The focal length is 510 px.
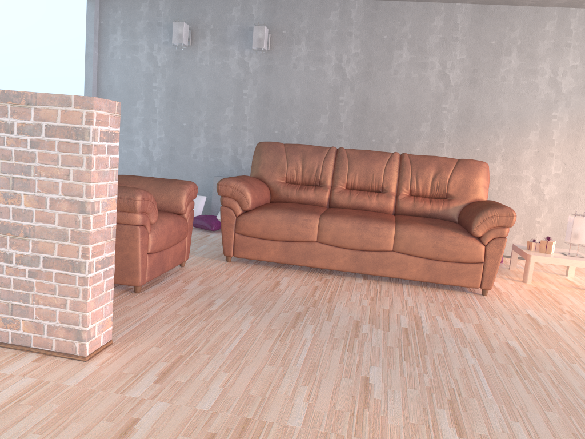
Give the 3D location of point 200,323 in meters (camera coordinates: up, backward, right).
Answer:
(-0.53, -2.59, -0.47)

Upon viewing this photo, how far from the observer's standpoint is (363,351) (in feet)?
7.94

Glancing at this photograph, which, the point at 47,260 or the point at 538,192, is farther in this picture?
the point at 538,192

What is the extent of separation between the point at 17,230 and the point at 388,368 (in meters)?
1.68

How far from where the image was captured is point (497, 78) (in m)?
5.03

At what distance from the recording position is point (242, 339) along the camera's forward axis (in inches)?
96.2

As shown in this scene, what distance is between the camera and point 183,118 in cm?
566

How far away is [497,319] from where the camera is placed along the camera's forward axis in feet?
10.2

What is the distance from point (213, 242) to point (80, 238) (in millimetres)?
2682

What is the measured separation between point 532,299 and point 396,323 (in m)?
1.39

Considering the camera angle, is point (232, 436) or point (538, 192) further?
point (538, 192)

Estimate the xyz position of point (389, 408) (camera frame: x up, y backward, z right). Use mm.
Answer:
(-711, -1901, 365)

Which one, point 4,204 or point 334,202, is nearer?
point 4,204

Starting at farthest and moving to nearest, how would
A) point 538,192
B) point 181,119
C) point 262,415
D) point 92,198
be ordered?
point 181,119, point 538,192, point 92,198, point 262,415

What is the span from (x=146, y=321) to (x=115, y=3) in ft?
14.5

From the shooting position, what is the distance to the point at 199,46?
552 centimetres

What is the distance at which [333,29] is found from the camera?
5.25 m

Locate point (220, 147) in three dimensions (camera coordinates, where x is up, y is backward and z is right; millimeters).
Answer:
(802, -5626, -796)

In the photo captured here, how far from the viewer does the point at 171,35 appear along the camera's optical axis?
556 cm

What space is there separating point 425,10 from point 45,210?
4347 millimetres

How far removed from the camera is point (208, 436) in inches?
63.9

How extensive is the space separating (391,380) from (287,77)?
3.96m

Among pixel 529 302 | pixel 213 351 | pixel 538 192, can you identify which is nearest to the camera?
pixel 213 351
